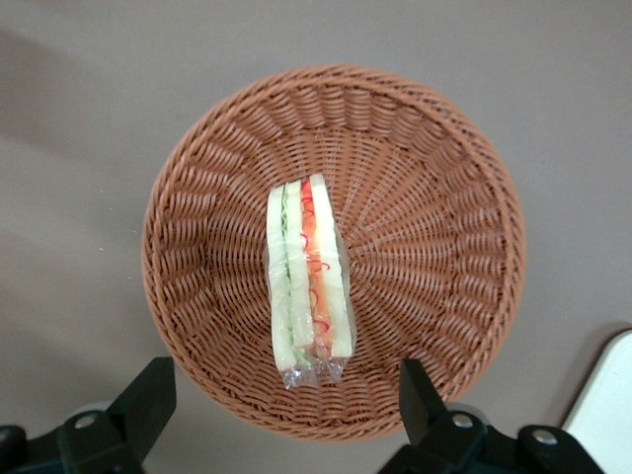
> Range to the tray at [608, 414], in inches? Return JSON.
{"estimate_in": 14.2}
> The sandwich at [309, 276] vs pixel [261, 285]: is the first one nearer the camera? Return JSON.
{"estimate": true}
> Determine the distance from the sandwich at [309, 276] to the basket at [426, 197]. Give it in inches. Return JSON.
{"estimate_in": 5.4}
> Work out whether pixel [464, 415] or the basket at [426, 197] is the more distant one. Return JSON.
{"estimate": "basket at [426, 197]"}
> Which one's nearer, pixel [302, 77] or pixel [96, 329]? Return JSON.
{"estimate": "pixel [302, 77]"}
